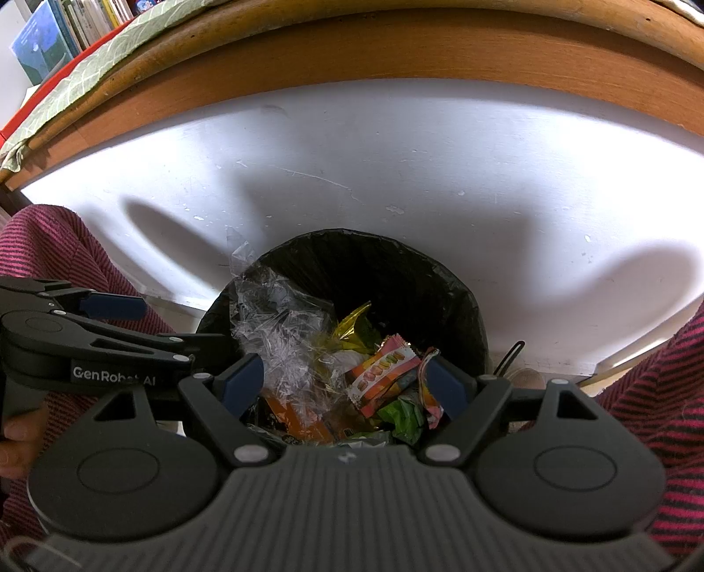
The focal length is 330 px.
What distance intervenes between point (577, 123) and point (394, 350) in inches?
10.82

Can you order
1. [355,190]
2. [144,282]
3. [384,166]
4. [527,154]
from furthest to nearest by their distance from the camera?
1. [144,282]
2. [355,190]
3. [384,166]
4. [527,154]

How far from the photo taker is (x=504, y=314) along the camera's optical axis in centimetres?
36.5

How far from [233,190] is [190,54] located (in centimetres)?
17.9

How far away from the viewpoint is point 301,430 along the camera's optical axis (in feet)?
1.100

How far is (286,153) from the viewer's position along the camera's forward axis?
0.246 m

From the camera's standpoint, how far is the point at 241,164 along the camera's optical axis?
271 mm

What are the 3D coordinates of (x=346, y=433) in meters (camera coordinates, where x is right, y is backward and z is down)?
(-0.002, -0.329, 0.163)

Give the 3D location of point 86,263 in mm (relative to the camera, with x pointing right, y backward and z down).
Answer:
(-266, -255, -19)

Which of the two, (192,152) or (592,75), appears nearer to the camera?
(592,75)

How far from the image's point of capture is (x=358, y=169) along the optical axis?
243mm

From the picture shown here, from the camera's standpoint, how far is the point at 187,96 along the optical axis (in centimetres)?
17.9

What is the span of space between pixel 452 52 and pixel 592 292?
11.36 inches

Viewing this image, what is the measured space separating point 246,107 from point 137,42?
100mm

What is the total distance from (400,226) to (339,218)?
0.058 metres

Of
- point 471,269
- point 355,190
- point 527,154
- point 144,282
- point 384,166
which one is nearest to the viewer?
point 527,154

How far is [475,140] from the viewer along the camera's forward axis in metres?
0.188

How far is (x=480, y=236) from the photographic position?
269 millimetres

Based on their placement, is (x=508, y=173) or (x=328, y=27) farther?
(x=508, y=173)

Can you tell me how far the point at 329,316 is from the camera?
0.362m

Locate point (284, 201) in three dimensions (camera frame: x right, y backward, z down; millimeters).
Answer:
(-62, -305, -77)

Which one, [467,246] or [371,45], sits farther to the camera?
[467,246]

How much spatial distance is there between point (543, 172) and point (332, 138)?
0.152 meters
